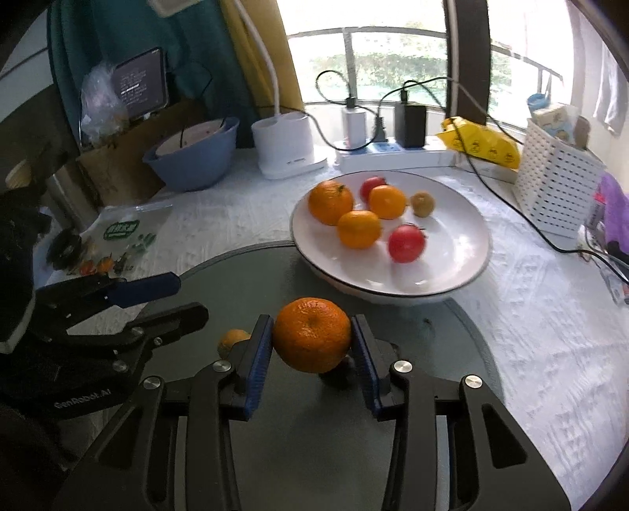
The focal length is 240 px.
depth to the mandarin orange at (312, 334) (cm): 10.3
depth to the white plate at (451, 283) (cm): 14.7
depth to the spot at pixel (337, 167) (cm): 33.3
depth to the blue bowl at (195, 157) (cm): 28.5
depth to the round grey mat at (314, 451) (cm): 10.7
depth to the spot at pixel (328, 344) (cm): 10.2
